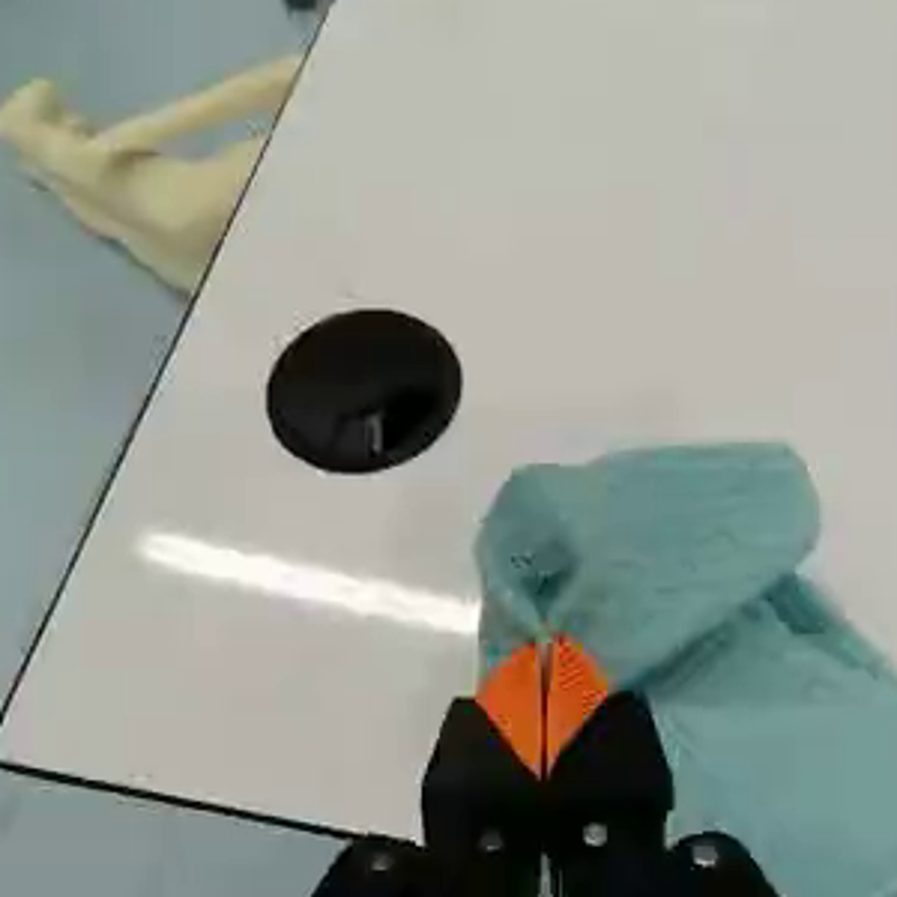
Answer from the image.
the round black disc physical width (m) = 0.089
